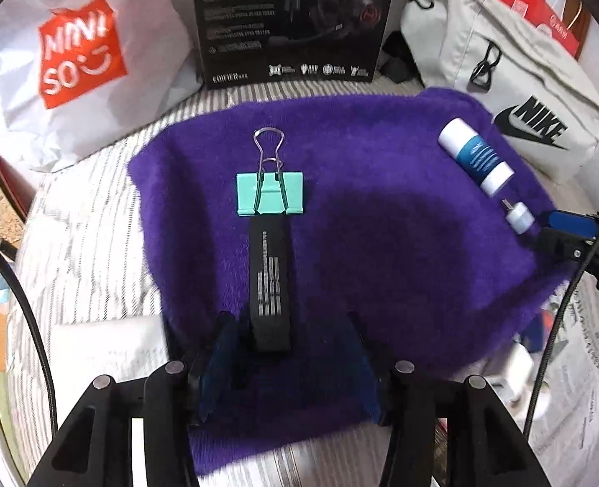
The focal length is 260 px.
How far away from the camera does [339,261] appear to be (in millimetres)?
152

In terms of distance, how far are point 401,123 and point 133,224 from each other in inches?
9.72

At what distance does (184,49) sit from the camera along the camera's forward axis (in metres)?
0.190

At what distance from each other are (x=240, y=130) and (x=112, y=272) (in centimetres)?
14.0

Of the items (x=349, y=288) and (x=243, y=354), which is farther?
(x=349, y=288)

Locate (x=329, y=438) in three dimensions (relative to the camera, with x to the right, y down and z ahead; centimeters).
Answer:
(1.7, 10.4, 10.8)

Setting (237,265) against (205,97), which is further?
(205,97)

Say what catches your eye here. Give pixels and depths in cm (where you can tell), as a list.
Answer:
- green binder clip (270,194): 15.8 cm
- grey Nike bag (503,78)
- black headset box (289,24)
- purple towel (398,275): 15.0 cm
- white Miniso bag (71,66)

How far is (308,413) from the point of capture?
0.110 meters

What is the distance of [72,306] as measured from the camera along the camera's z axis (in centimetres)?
12.8

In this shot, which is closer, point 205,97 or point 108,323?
point 108,323

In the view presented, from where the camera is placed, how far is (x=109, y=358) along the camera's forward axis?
113 mm

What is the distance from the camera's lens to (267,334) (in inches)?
4.73

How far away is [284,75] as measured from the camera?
0.255m

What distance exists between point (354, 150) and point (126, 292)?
0.202 meters

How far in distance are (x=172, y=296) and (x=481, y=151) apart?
25.5 cm

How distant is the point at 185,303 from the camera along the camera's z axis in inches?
4.46

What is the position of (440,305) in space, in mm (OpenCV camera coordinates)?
(90, 38, 142)
